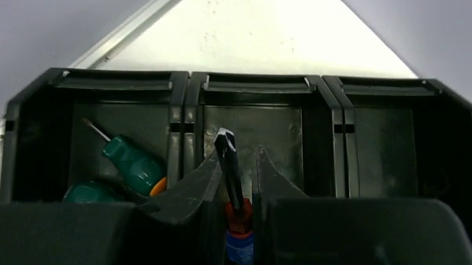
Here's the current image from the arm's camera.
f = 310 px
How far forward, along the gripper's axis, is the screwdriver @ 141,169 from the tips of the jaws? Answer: About 4.7 centimetres.
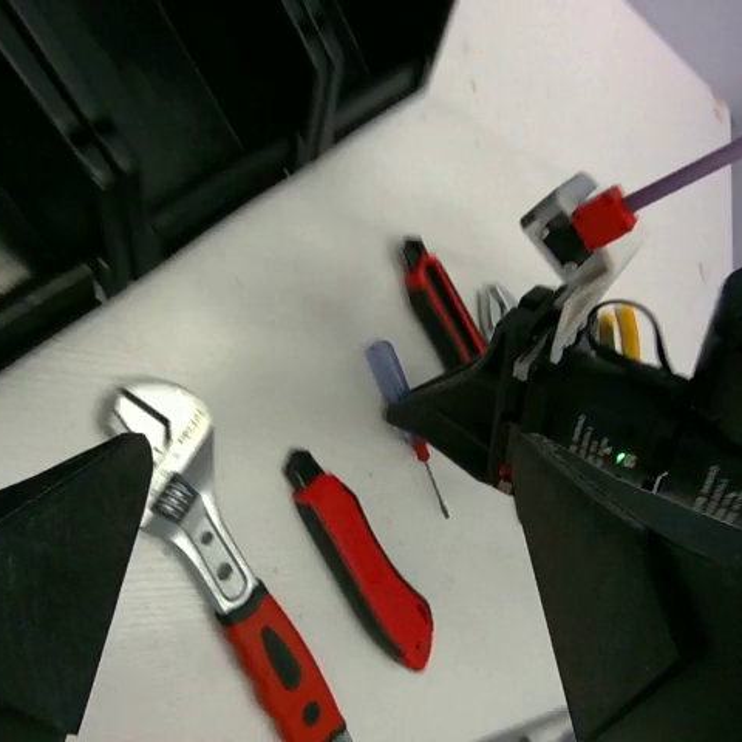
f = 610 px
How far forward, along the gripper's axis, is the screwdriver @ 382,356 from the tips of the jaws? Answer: About 16.7 centimetres.
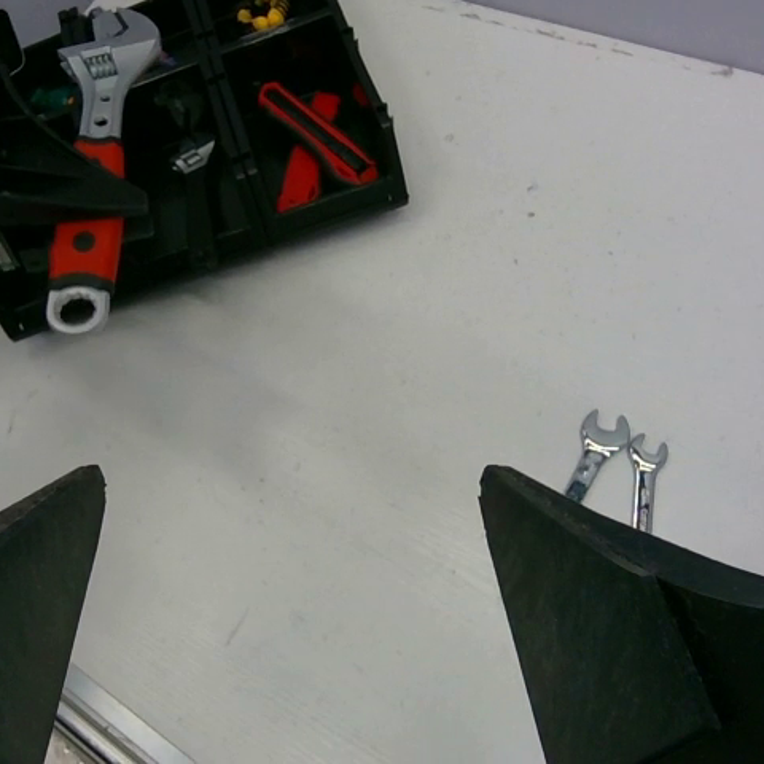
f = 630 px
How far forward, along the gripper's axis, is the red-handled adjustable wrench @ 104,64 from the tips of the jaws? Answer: About 33.0 centimetres.
